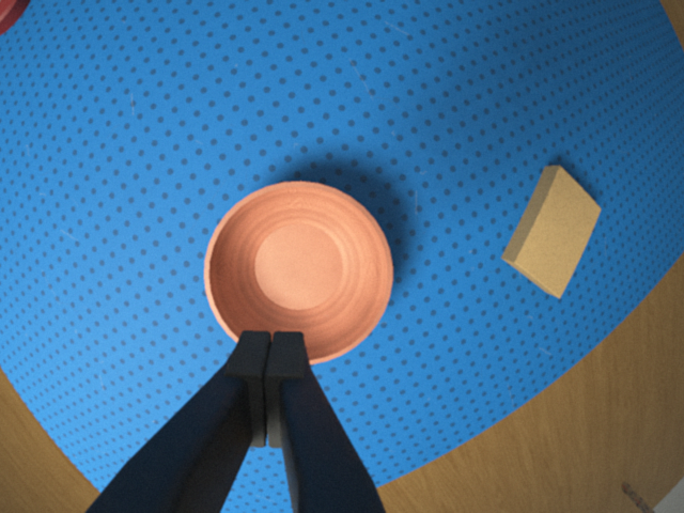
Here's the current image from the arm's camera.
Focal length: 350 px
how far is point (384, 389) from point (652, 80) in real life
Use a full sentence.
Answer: Point (652, 80) and point (384, 389) are 43.2 cm apart.
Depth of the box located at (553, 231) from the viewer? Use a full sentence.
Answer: The estimated depth of the box located at (553, 231) from the camera is 23.1 cm.
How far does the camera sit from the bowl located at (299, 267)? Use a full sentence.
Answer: From where the picture was taken, the bowl located at (299, 267) is about 23.1 cm away.
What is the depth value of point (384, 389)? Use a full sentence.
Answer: From the viewpoint of this photo, point (384, 389) is 26.0 cm away.
